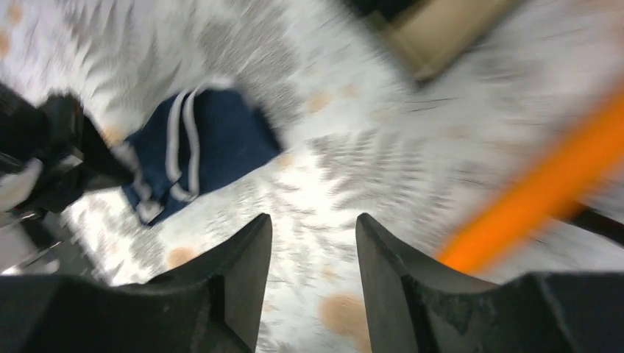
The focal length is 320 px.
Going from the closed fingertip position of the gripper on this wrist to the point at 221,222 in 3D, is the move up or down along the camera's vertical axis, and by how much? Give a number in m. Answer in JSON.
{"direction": "down", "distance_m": 0.023}

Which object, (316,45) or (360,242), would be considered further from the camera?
(316,45)

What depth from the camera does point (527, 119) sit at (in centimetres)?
22.6

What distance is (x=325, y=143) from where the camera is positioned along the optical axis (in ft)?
0.881

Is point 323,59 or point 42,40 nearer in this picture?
point 323,59

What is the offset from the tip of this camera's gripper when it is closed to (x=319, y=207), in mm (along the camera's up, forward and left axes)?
(-6, 131, -5)

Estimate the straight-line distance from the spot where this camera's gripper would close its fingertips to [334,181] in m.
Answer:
0.126

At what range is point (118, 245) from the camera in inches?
13.90

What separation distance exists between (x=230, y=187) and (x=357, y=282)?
0.146 meters

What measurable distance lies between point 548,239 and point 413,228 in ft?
0.320

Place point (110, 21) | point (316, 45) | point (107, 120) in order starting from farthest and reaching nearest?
point (107, 120) → point (110, 21) → point (316, 45)

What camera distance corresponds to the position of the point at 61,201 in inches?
7.98

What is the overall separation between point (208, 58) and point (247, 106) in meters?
0.056

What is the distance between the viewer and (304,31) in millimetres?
256

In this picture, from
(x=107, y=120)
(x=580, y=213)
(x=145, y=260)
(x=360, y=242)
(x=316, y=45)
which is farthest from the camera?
(x=145, y=260)

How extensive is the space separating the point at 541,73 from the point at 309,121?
17.2cm

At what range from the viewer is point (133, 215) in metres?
0.335

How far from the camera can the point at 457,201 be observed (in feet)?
0.817

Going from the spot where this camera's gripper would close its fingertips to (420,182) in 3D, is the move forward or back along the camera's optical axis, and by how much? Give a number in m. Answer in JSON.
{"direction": "forward", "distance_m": 0.104}

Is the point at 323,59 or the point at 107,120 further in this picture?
the point at 107,120

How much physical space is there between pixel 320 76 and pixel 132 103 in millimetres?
194

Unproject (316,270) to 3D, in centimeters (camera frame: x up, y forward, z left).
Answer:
(-8.3, 29.3, -0.1)

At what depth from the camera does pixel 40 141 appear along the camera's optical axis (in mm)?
199

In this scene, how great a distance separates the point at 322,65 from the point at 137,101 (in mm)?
190

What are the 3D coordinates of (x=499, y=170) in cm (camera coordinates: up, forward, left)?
(0.7, 23.7, -13.8)

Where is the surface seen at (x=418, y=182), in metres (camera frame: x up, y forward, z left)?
(-0.002, 0.254, -0.083)

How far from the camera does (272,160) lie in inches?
11.18
